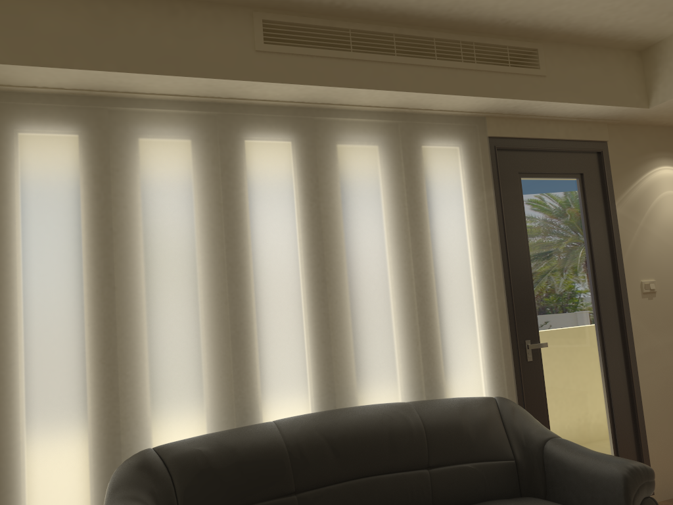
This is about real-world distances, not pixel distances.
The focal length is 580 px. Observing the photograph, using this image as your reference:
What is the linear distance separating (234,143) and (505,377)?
212 cm

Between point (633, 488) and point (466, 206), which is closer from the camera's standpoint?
point (633, 488)

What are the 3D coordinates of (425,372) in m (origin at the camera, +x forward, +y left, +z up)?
(3.38, -0.52, -0.69)

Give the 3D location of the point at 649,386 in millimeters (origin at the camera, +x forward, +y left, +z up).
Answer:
(3972, -2130, -911)

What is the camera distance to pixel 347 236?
332 centimetres

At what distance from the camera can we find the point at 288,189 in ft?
10.6

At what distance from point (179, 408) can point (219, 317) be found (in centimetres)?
48

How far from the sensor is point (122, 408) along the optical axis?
279cm

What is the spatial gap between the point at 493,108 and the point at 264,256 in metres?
1.73

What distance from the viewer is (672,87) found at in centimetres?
373

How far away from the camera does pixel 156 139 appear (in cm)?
301

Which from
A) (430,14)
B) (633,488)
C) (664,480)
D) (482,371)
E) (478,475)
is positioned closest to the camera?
(633,488)

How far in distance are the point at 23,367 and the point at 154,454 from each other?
2.40 ft

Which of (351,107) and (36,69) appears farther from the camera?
(351,107)

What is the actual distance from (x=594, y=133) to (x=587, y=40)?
2.19ft

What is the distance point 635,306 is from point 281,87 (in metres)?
2.82

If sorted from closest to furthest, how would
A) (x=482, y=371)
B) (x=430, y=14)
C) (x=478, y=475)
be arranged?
(x=478, y=475) → (x=430, y=14) → (x=482, y=371)

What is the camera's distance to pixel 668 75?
12.3 ft

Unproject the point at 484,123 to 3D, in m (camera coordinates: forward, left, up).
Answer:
(3.76, -0.95, 0.83)

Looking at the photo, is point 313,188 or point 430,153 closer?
point 313,188

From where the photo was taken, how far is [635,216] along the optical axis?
4132 mm

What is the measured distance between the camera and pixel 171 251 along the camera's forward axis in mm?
2968

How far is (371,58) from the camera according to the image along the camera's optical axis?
3.19m
